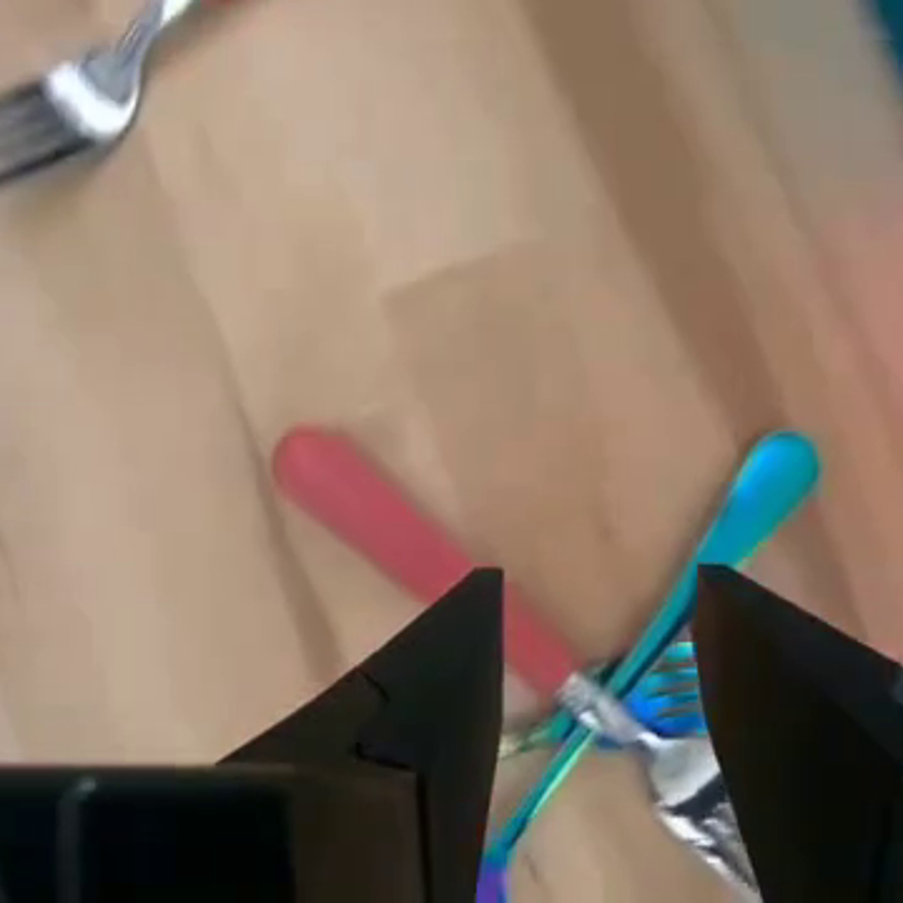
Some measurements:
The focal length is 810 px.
Query: If a wiper moved leftward across the whole photo, which would it pass later, the crossed teal-handled forks @ <758, 497> or the red-handled utensil @ <387, 528>?
Result: the red-handled utensil
Query: Which direction, right or left from the camera's perspective, does the red-handled utensil @ <387, 528> travel if someone pushes it directly toward the crossed teal-handled forks @ <758, 497>?
Result: right
